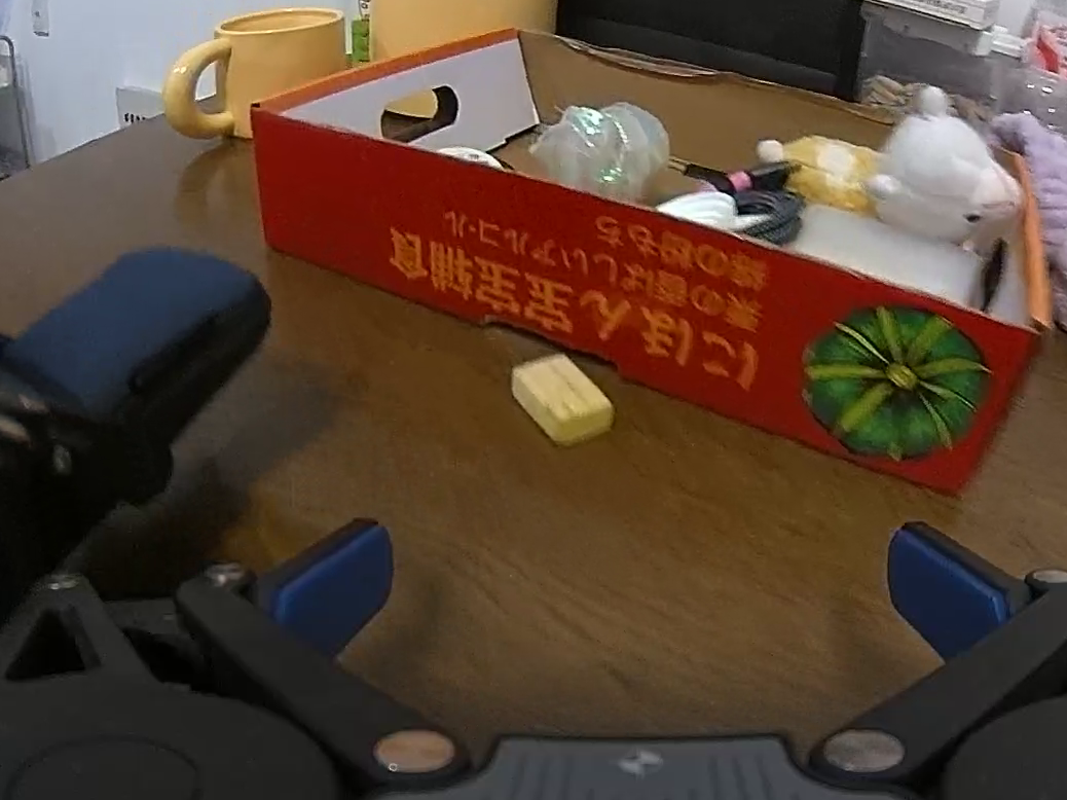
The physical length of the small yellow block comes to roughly 4 cm.
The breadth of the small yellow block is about 2 cm.
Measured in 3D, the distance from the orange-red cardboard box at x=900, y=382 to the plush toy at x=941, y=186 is 10 cm.
